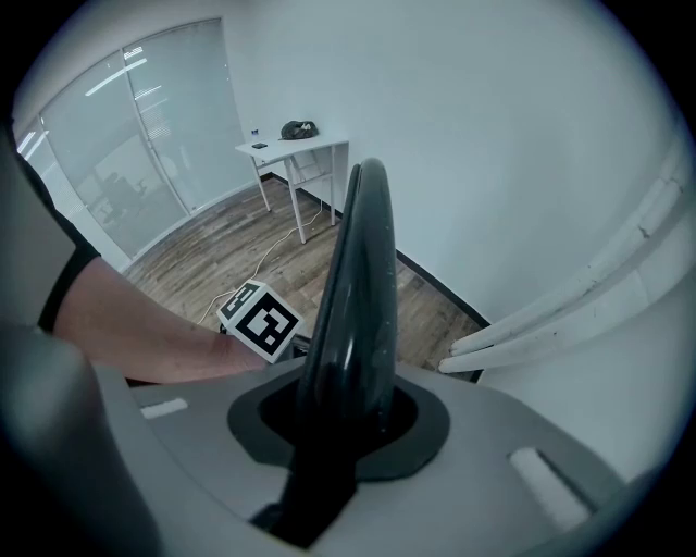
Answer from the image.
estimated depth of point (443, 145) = 62.9 centimetres
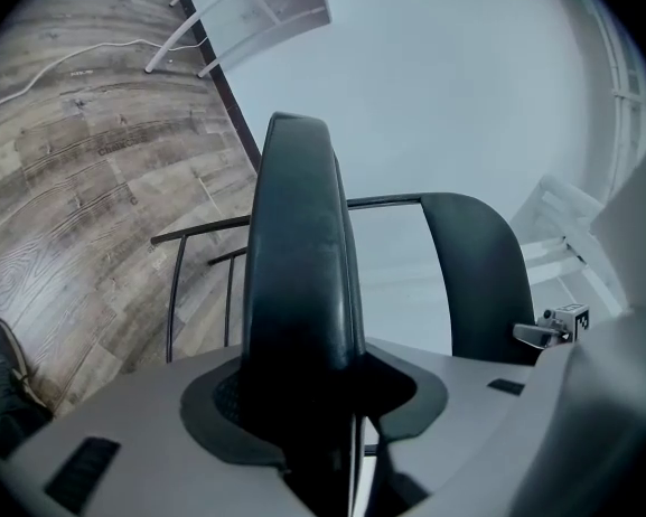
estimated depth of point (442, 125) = 70.1 centimetres
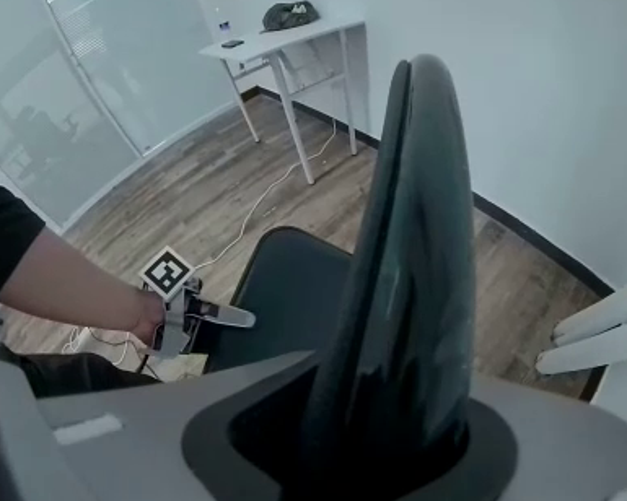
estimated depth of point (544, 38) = 38.3 centimetres
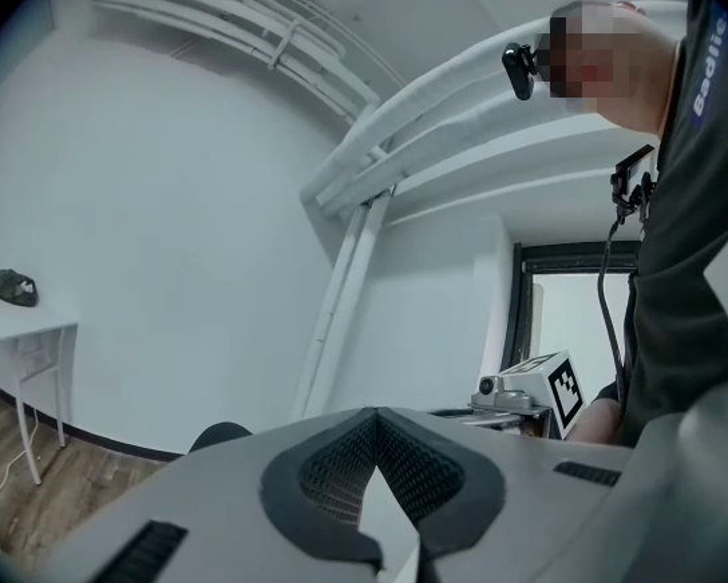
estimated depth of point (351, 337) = 123.3 centimetres
